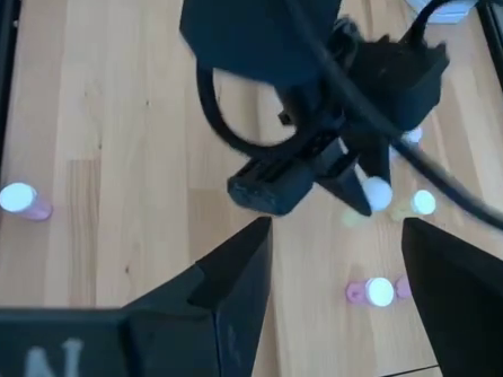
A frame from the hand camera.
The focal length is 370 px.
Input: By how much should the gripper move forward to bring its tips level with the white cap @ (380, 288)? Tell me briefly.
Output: Roughly 19.2 cm.
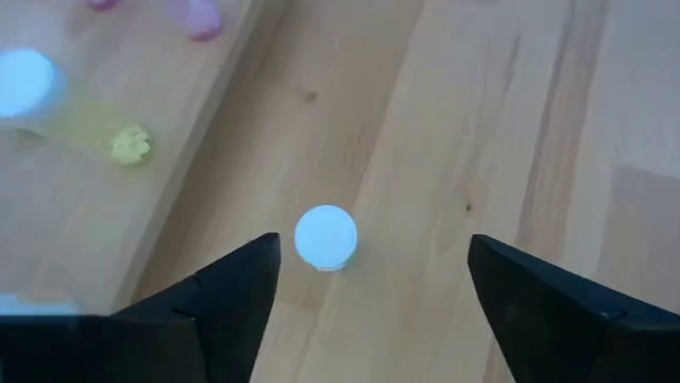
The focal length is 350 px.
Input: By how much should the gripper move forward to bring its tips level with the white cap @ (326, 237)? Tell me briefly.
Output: Roughly 3.3 cm.
